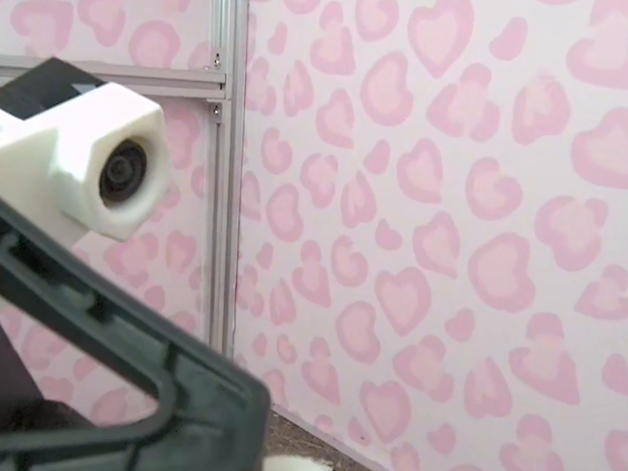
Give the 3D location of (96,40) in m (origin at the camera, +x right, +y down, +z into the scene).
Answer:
(-0.254, -0.209, 0.686)

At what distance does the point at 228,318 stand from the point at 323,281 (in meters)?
0.194

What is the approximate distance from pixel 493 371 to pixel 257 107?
43.7 centimetres

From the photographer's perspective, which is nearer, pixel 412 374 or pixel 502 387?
pixel 502 387

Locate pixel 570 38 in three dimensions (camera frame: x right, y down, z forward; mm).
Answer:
(222, -159, 542)

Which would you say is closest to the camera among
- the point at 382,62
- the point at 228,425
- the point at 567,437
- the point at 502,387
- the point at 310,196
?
the point at 228,425

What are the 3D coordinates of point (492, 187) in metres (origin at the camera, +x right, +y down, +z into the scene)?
(0.173, -0.042, 0.595)

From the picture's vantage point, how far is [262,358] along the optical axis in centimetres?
84.3

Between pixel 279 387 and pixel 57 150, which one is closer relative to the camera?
pixel 57 150

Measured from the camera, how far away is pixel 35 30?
635 millimetres

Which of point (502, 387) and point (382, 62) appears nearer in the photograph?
point (502, 387)

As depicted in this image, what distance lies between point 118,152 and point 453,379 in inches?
21.20

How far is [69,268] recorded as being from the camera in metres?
0.089

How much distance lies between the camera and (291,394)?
80.7 centimetres

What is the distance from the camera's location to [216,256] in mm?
847

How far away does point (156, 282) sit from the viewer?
2.636ft

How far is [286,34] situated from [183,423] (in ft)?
2.391

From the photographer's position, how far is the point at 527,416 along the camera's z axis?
1.927 feet

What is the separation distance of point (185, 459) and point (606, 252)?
0.528m

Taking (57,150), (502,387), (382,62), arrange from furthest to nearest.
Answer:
1. (382,62)
2. (502,387)
3. (57,150)

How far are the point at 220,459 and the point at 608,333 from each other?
21.02 inches

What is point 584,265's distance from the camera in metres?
0.544

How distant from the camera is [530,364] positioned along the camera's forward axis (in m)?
0.581
